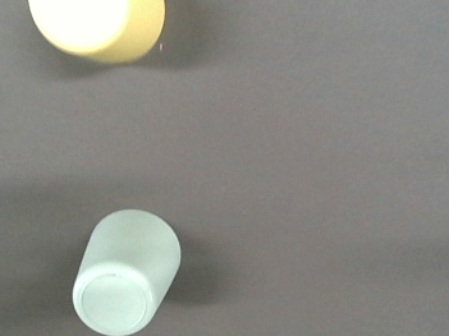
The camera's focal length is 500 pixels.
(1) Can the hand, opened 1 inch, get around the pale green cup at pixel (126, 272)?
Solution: No
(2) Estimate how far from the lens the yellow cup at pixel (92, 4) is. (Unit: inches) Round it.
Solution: 11 inches
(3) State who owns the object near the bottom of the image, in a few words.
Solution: Can't tell from the photo.
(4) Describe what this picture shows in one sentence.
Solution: A pale green cup-like object and a partly visible yellow one sit on a plain grey surface.
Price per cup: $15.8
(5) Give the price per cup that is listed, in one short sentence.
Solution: The listed price is $15.8 per cup.
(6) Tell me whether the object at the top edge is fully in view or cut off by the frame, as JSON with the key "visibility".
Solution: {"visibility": "cut off"}
